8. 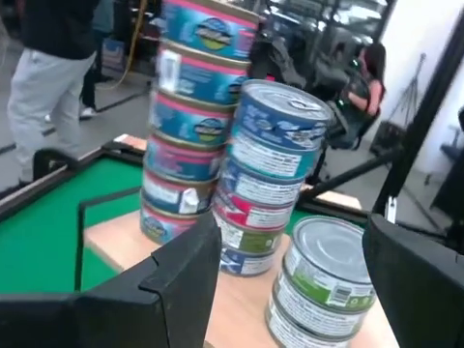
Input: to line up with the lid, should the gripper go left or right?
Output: Right.
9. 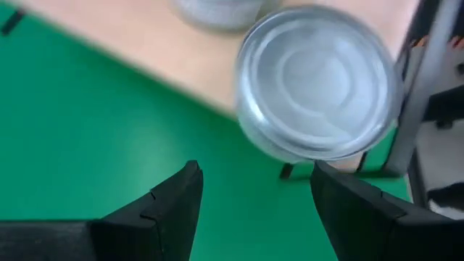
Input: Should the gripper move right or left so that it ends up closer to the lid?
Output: Right.
